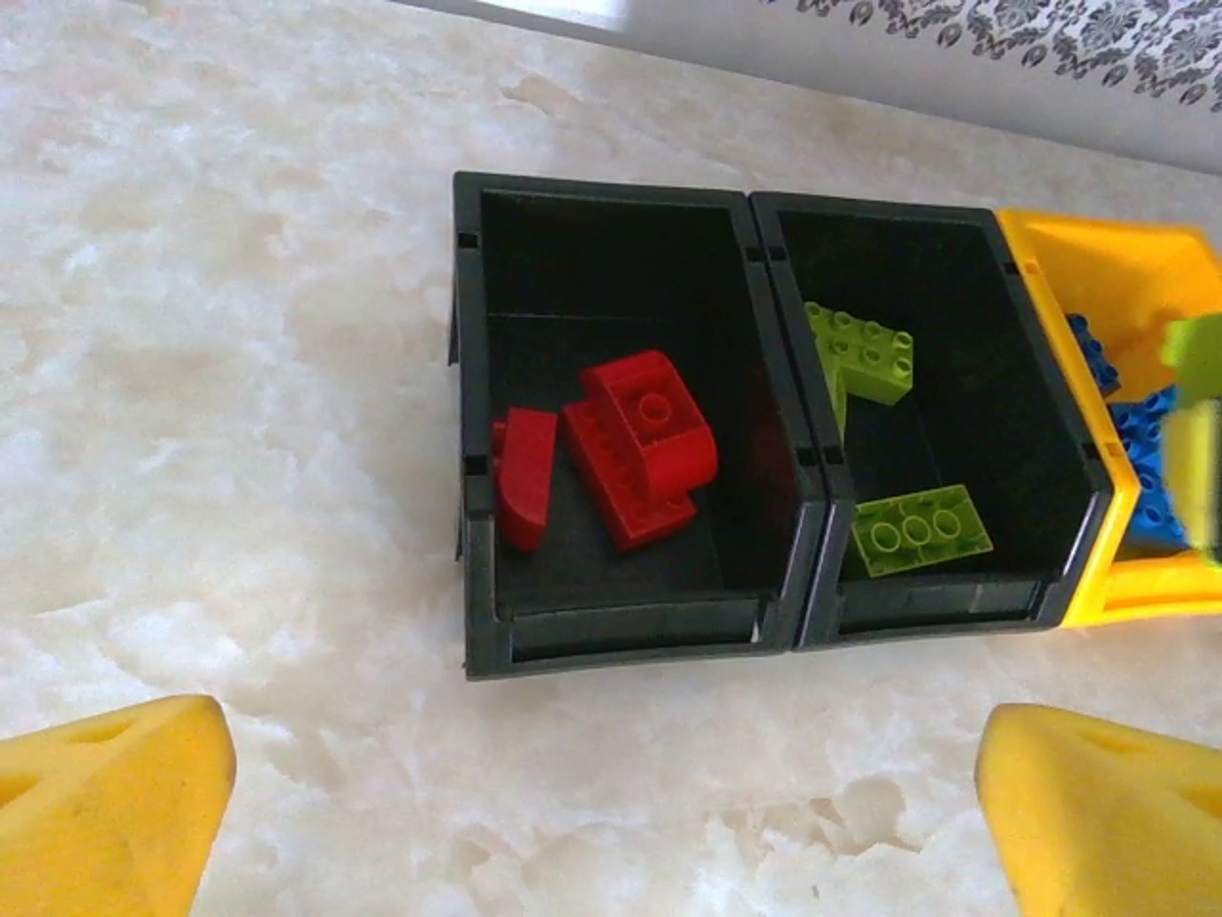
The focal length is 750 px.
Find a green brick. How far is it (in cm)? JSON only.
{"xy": [871, 354], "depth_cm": 35.8}
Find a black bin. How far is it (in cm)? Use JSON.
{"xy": [579, 276], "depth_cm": 33.2}
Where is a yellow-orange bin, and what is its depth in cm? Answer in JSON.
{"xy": [1135, 277], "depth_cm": 37.3}
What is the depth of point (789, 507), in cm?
25.9
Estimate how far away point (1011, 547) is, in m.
0.319
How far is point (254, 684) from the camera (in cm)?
26.4
